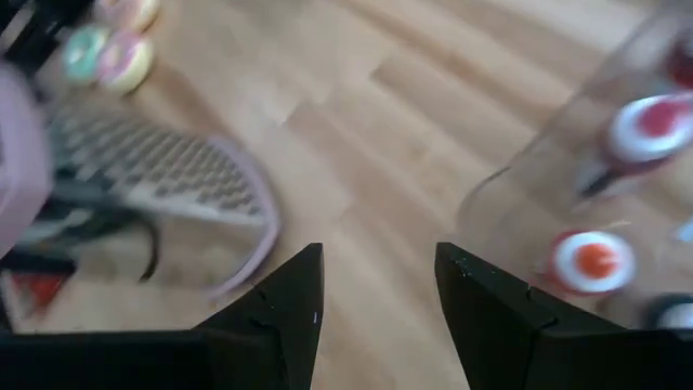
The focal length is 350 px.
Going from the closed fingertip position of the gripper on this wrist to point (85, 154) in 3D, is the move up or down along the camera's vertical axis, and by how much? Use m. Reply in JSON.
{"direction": "up", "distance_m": 0.044}

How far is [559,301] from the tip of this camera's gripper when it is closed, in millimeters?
51

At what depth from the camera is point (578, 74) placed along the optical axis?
0.267 metres

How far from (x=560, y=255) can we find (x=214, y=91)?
40.1cm

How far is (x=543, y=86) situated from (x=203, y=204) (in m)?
0.278

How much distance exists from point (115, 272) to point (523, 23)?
36.9cm

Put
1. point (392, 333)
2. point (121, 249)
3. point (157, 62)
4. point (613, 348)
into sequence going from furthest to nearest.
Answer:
point (157, 62) → point (392, 333) → point (121, 249) → point (613, 348)

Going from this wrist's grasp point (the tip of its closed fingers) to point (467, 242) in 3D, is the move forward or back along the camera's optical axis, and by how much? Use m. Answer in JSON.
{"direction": "forward", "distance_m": 0.164}

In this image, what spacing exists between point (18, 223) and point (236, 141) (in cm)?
23.7

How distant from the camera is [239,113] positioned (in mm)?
399

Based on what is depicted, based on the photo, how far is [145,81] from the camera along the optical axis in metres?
0.483

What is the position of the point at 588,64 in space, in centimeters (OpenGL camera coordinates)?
(18.0, 10.1, -26.6)

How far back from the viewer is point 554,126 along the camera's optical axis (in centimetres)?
26.6

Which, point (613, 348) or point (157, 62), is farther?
point (157, 62)

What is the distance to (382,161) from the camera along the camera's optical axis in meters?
0.317

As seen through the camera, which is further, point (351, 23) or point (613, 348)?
point (351, 23)

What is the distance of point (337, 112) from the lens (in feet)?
1.140

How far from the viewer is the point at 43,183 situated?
17.2 cm

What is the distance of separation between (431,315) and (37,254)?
0.259m

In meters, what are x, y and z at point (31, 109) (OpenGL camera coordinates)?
(-0.180, 0.048, -0.194)

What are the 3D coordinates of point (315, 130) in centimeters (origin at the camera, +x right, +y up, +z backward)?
(-3.7, 6.6, -35.2)

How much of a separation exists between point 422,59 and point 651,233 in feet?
0.728

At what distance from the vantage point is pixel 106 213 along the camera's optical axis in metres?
0.206

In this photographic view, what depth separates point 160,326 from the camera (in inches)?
14.77

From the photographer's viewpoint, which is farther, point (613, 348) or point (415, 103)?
point (415, 103)

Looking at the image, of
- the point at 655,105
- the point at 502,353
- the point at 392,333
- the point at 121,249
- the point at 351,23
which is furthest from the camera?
the point at 351,23

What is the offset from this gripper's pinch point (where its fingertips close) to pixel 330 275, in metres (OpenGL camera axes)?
(-0.030, -0.052, -0.203)
